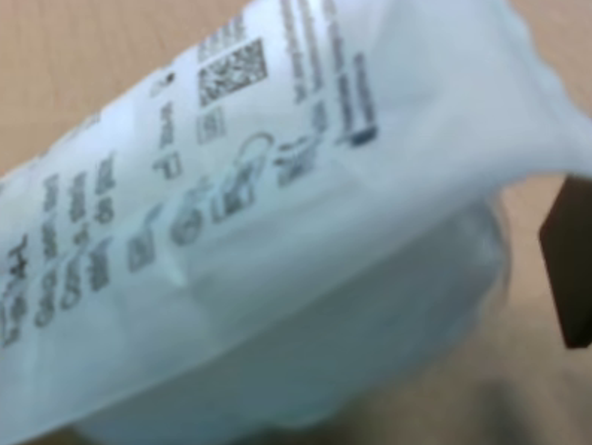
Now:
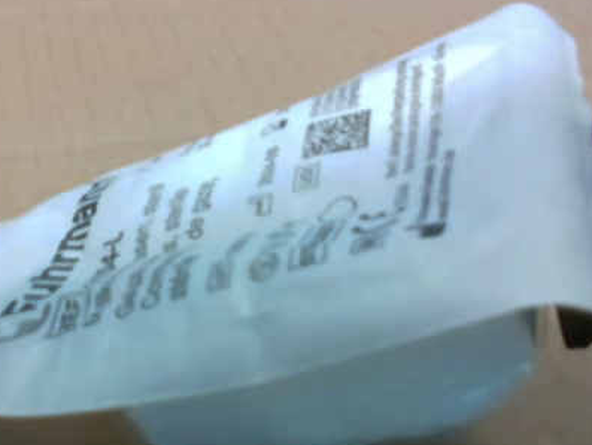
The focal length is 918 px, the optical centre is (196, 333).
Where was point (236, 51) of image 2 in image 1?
[157, 39]
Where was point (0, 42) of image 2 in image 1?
out of view
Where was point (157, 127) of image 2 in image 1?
[60, 110]
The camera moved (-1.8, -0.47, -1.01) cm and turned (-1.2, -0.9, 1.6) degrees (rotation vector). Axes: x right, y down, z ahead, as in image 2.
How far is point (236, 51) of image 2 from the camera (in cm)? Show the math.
In image 1: (157, 39)
Lens distortion: small
With the camera's turn undone = (157, 39) rotated by (1.2, 0.9, -1.6) degrees = (163, 19)
Shift in x = 163 − 236 = -73 px
Pixels from centre = 163 − 196 = -33 px
Depth = (focal length × move right − pixels from centre × move ahead) / shift = (918 × (-1.8) − (-33) × (-1.01)) / (-73) = (-1652.4 − 33.33) / (-73) = -1685.73 / (-73) = 23.1 cm
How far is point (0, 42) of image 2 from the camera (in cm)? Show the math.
In image 1: out of view, so can't triangulate
Estimated depth ≈ 23.7 cm
